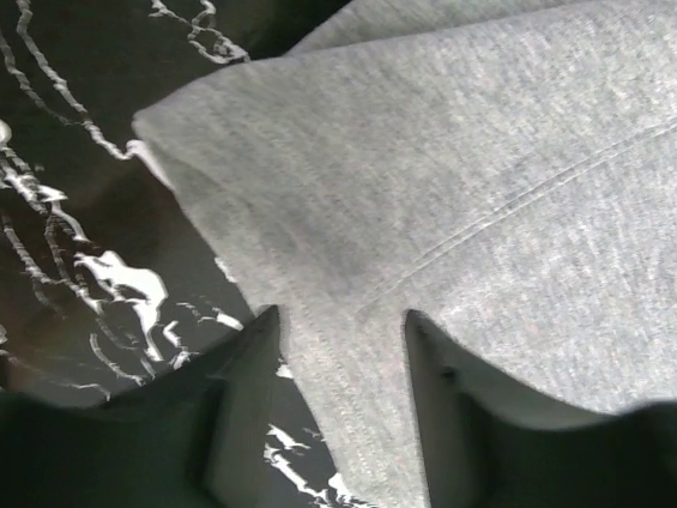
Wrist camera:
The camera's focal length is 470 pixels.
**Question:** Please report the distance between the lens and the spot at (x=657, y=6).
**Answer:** 11.7 cm

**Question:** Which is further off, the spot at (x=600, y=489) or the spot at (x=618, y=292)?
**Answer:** the spot at (x=618, y=292)

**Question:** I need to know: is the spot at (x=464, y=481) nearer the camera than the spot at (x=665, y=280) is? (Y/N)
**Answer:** Y

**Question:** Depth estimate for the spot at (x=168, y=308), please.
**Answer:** 20.0 cm

